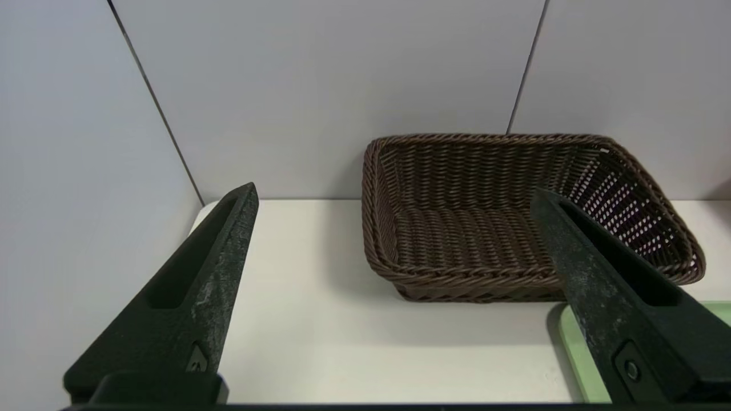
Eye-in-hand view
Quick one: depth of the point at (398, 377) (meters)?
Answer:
0.344m or so.
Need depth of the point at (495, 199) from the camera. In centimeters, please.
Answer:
Somewhere near 47.2cm.
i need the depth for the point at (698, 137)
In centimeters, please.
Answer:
It's about 43.4cm away.
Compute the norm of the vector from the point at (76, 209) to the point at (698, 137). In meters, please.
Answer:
Roughly 0.654m in a straight line.
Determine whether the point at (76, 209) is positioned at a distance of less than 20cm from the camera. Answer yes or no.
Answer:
no
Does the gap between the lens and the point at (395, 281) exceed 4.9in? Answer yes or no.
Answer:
yes
